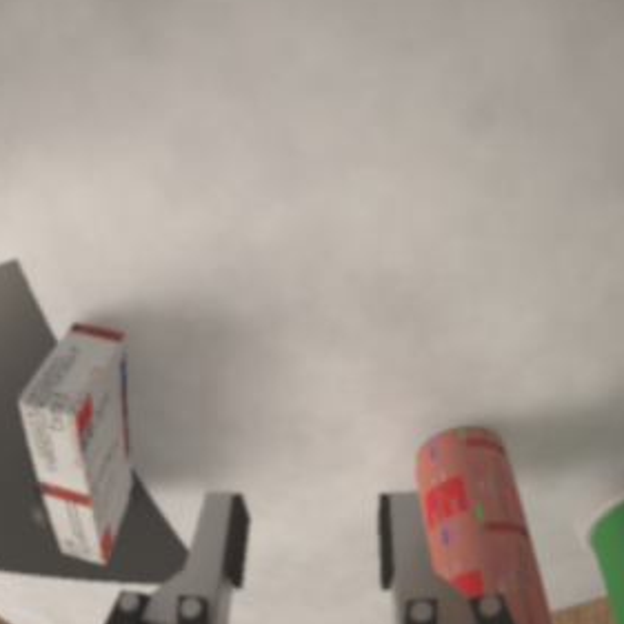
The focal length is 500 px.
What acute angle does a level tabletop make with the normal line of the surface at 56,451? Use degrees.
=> ~90 deg.
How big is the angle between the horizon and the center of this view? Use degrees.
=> ~59 deg.
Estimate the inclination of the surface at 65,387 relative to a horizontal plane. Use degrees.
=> ~90 deg.
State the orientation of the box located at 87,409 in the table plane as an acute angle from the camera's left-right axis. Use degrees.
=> ~77 deg.
